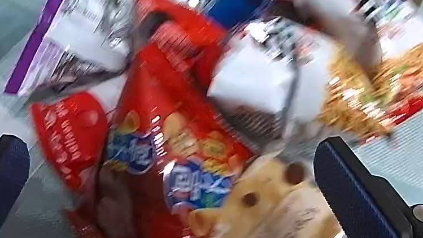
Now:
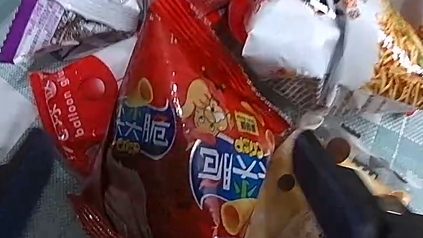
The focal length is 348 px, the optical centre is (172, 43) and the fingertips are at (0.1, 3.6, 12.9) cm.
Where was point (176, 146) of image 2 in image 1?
[155, 165]
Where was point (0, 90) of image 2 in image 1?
[2, 117]
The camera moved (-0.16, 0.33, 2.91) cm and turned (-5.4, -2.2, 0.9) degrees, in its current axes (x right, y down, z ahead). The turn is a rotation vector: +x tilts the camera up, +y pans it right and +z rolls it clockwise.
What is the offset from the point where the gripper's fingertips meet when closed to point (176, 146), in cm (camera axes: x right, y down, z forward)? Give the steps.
Match in image 1: (155, 165)
Lens distortion: too large to triangulate
Depth by eye: about 9.3 cm
Right of the camera = (x - centre x) * depth / focal length = (176 - 172) * 9.3 / 348 = 0.1 cm
Down from the camera = (y - centre y) * depth / focal length = (146 - 43) * 9.3 / 348 = 2.8 cm
From the fingertips = (right, down, depth) - fingertips = (0.1, 2.8, 9.3) - (0.1, 3.6, 12.9) = (0.0, -0.8, -3.6) cm
Between the fingers? maybe
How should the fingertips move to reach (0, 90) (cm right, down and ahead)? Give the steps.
Match in image 1: (2, 117)
Lens distortion: too large to triangulate
Depth by eye: about 19.4 cm
Right of the camera: about -10.5 cm
Down from the camera: about 2.9 cm
From the fingertips = (right, down, depth) - fingertips = (-10.5, 2.9, 19.4) - (0.1, 3.6, 12.9) = (-10.6, -0.7, 6.5) cm
Between the fingers? no
